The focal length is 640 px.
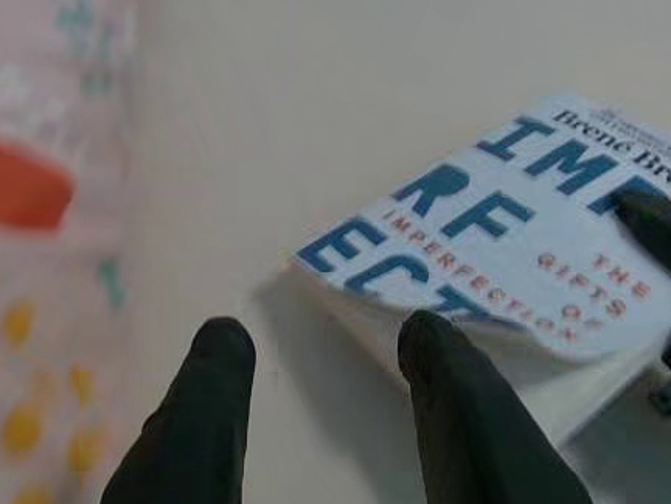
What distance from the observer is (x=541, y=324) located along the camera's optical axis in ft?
0.92

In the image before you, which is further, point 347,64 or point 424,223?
point 347,64

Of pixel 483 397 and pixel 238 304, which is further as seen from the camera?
pixel 238 304

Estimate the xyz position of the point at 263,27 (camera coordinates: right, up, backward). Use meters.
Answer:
(-0.055, 0.169, -0.473)

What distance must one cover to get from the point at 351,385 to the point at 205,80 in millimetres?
245

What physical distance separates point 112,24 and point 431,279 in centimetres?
23.7

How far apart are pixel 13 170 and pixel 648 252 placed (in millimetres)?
274

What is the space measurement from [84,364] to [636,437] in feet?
0.76

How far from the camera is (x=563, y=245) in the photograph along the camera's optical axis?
30.8cm

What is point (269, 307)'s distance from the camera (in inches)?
12.02

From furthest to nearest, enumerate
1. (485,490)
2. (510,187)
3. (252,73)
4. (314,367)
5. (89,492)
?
(252,73), (510,187), (314,367), (89,492), (485,490)

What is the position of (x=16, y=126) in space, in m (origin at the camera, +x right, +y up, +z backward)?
(-0.122, 0.048, -0.232)

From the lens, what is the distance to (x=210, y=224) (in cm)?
34.0

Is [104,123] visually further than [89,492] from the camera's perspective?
Yes

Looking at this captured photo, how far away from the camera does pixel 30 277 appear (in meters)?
0.20

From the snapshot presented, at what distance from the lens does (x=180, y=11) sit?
47.5 centimetres

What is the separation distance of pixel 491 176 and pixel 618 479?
0.16 metres

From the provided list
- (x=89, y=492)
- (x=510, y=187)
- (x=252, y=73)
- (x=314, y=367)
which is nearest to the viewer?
(x=89, y=492)

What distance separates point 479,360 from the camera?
89 millimetres

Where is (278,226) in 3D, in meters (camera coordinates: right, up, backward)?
(-0.031, 0.014, -0.343)

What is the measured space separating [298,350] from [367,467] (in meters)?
0.06

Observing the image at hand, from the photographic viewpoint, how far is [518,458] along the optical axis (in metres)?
0.07

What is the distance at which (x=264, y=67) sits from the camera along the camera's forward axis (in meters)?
0.44
